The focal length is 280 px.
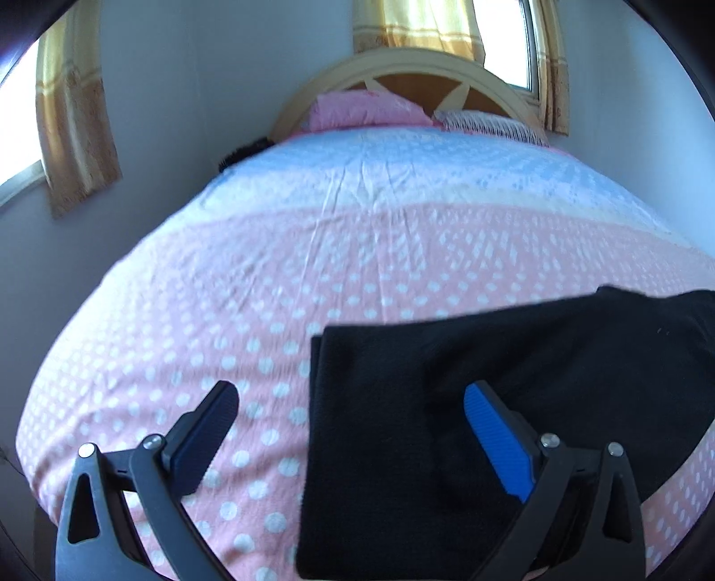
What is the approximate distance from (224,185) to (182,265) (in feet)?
1.173

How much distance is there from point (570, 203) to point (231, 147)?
1.994 m

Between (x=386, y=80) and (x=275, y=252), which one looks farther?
(x=386, y=80)

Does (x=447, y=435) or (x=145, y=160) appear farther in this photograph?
(x=145, y=160)

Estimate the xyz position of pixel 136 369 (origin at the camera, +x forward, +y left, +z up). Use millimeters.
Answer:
(151, 154, -46)

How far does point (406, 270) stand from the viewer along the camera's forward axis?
8.61 inches

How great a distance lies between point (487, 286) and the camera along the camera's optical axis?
19.7 cm

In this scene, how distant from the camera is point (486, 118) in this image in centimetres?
115.2

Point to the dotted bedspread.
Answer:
(268, 277)

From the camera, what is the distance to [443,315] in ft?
0.581

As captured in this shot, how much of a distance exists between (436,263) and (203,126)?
78.87 inches

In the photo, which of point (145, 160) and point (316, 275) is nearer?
point (316, 275)

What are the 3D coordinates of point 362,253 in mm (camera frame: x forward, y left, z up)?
(243, -13, 47)

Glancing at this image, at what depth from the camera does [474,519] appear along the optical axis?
0.237 feet

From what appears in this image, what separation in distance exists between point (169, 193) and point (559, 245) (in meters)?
1.664

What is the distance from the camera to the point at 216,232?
1.024ft

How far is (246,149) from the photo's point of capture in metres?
1.325

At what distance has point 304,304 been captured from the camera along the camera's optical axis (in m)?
0.194
